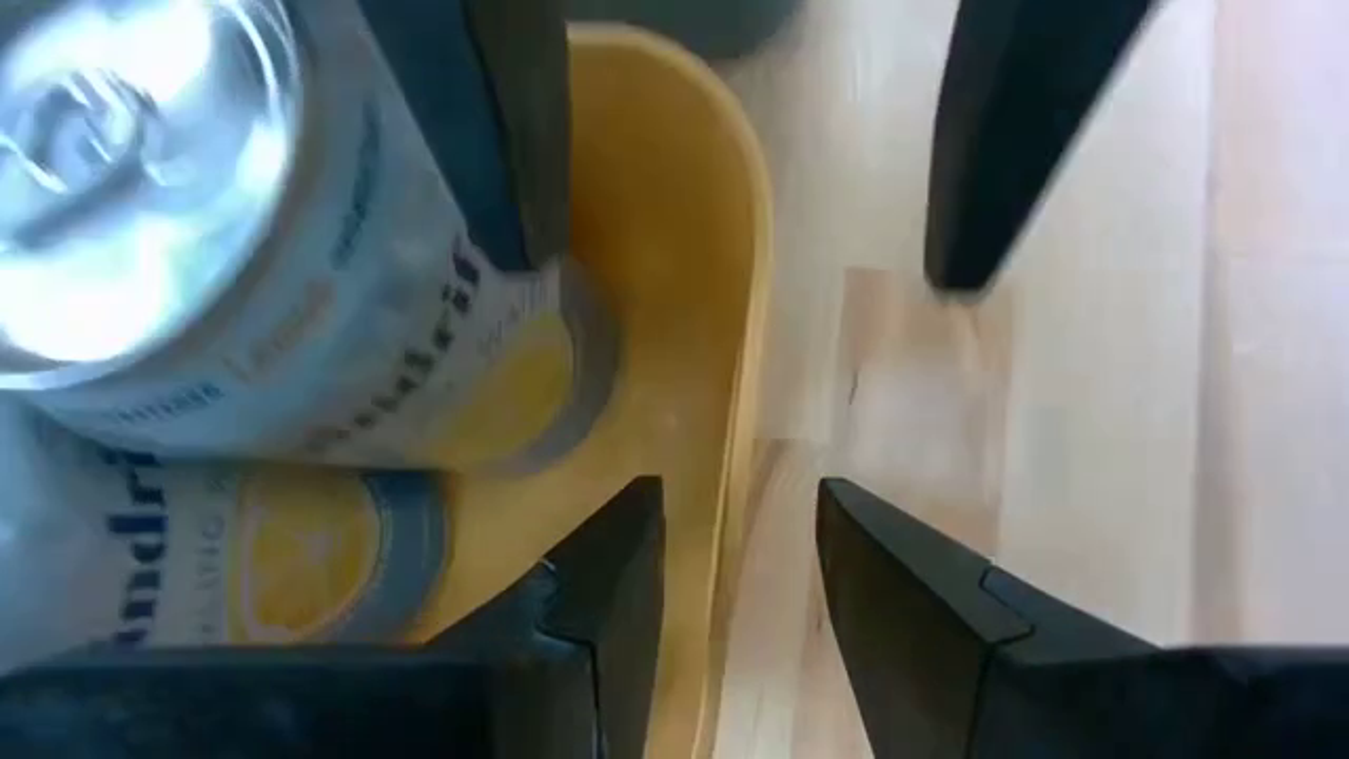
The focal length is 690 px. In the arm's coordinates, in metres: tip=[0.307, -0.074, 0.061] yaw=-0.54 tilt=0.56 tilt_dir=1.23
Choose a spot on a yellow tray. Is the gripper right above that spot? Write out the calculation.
Yellow tray: at (681, 418)
Going straight down, the gripper lands at: (755, 513)
Gap right in the picture ~ -0.019 m
Gap up in the picture ~ 0.025 m
Picture right, in the arm's axes = (cos(yaw), sin(yaw)) = (cos(-0.54), sin(-0.54)) = (0.858, -0.514)
Picture up, in the arm's axes = (-sin(yaw), cos(yaw)) = (0.514, 0.858)
Move = gap right * picture right + gap up * picture up = -0.019 * (0.858, -0.514) + 0.025 * (0.514, 0.858) = (-0.003, 0.031) m
Target = tip + move = (0.307, -0.074) + (-0.003, 0.031) = (0.304, -0.043) m
Distance to move = sqrt((-0.003)**2 + 0.031**2) = 0.031 m
Lined up (within 0.02 m)? 0.031 >= 0.02, so no
